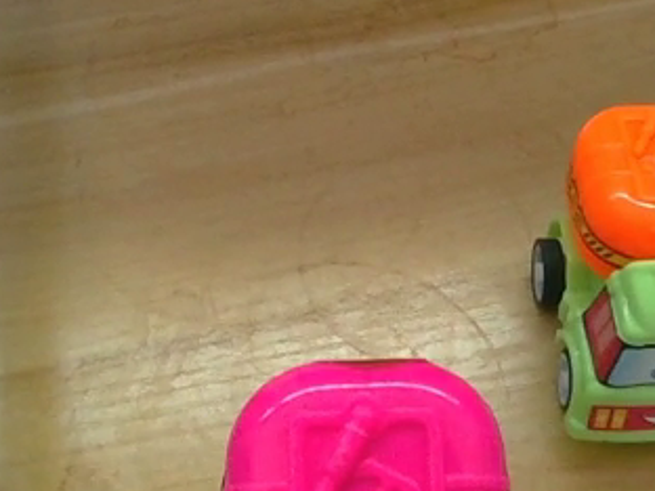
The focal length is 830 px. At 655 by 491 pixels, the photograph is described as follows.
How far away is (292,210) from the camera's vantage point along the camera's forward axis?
174 millimetres

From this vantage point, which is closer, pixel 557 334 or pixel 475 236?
pixel 557 334

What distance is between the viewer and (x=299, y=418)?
70mm

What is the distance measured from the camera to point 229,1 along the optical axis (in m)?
0.217

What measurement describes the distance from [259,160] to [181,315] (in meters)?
0.042

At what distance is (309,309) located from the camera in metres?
0.158

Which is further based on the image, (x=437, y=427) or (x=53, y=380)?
(x=53, y=380)

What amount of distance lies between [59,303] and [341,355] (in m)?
0.057

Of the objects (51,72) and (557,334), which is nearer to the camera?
(557,334)

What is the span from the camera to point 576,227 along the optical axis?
135 mm

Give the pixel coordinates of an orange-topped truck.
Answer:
(653, 265)

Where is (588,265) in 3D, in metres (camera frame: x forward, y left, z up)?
(0.134, -0.043, -0.003)

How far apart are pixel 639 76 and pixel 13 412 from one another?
15.3cm

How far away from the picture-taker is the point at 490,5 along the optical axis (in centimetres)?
21.1

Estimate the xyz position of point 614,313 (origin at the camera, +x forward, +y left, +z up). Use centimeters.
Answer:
(12.3, -4.3, -1.0)

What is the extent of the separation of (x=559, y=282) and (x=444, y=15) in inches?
3.51

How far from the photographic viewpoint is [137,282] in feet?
0.540

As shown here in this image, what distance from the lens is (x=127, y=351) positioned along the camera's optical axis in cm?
15.5
